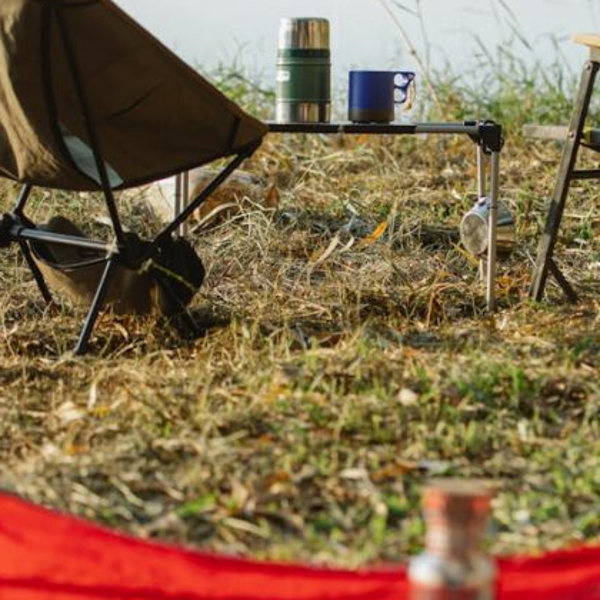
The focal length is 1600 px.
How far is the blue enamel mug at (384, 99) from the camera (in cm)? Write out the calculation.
Edges: (347, 97), (413, 97)
True size across the view: about 18.3 cm
Size in the image = 413 - 347 = 66 px
Depth = focal length * true size / size in the image = 1600 * 18.3 / 66 = 443.6 cm
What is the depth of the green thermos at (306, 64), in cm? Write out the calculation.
Edges: (303, 17), (302, 124)
True size across the view: about 29.8 cm
Size in the image = sqrt((303 - 302)^2 + (124 - 17)^2) = 107 px
Depth = focal length * true size / size in the image = 1600 * 29.8 / 107 = 445.6 cm
